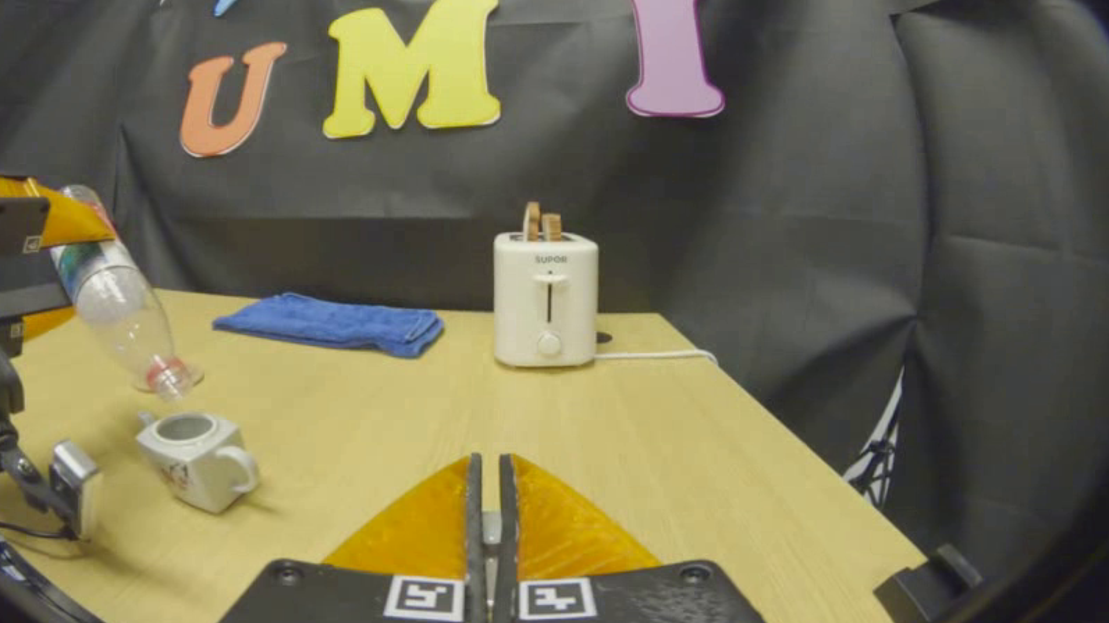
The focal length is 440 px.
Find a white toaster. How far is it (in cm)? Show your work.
Location: (546, 269)
Edges: (493, 299), (596, 299)
Size in the image = 596 - 493 = 103 px
Real size ≈ 12.3 cm
Distance from the camera = focal length * real size / size in the image = 440 * 12.3 / 103 = 52.5 cm
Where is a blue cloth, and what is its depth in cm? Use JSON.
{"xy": [287, 317], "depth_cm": 65.2}
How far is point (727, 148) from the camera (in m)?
0.620
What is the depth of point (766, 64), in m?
0.561
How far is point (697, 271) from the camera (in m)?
0.695
